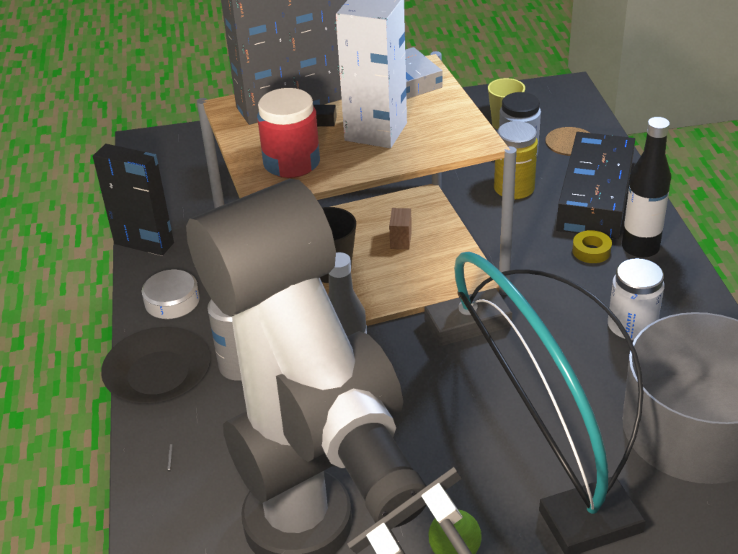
**Question:** What's the range from the camera to the bottle near (648, 194)?
**Answer:** 1.66 m.

**Question:** Is it pixel (426, 480) or pixel (400, 487) that's closer to the camera?
**Answer:** Pixel (400, 487).

**Question:** What's the as-the-crow-flies distance from pixel (107, 319) to the bottle near (648, 194)?
**Answer:** 1.80 m.

**Question:** Does the block near (326, 115) or pixel (107, 319) sit farther from the camera?
**Answer:** Pixel (107, 319).

**Question:** Could you work out the distance between the jar near (636, 296) and the block near (326, 115)?
**Answer:** 0.51 m.

**Question:** From the camera's point of view, which is nearer: pixel (521, 86) or the jar near (636, 296)?
**Answer:** The jar near (636, 296).

